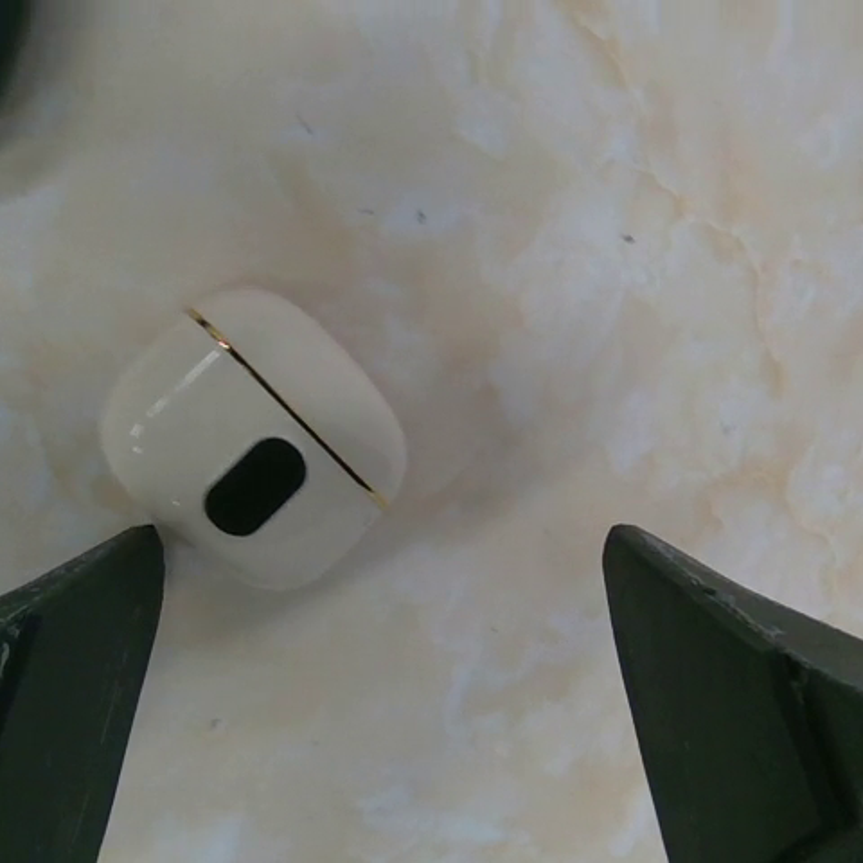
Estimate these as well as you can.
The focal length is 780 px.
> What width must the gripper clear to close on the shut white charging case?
53 millimetres
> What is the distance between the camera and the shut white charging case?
135 millimetres
